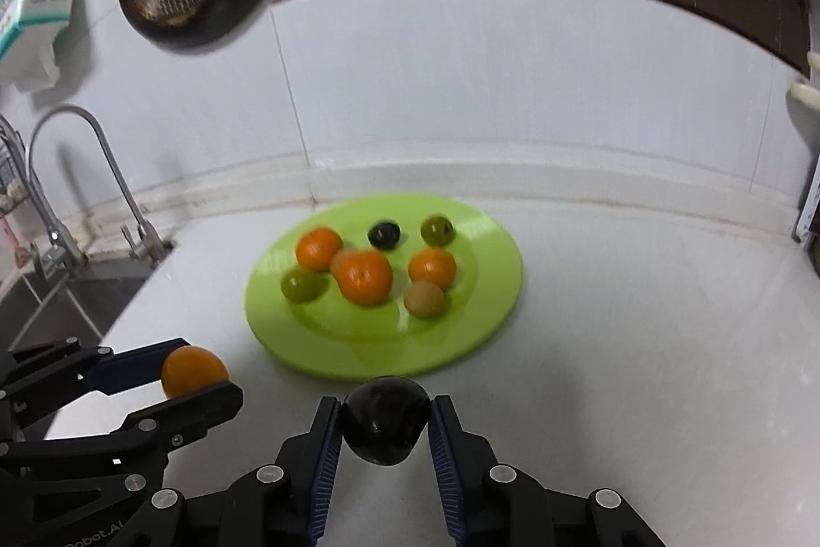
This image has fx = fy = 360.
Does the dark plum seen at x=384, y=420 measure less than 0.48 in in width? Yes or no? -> No
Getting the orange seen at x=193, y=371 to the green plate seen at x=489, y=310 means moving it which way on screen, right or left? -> right
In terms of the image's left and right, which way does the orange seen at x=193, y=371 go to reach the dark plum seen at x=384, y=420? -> right
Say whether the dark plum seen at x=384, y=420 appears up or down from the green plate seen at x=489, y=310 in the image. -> down
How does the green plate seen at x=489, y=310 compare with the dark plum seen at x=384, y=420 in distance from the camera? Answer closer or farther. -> farther
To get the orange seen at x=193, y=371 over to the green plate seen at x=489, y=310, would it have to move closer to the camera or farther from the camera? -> farther
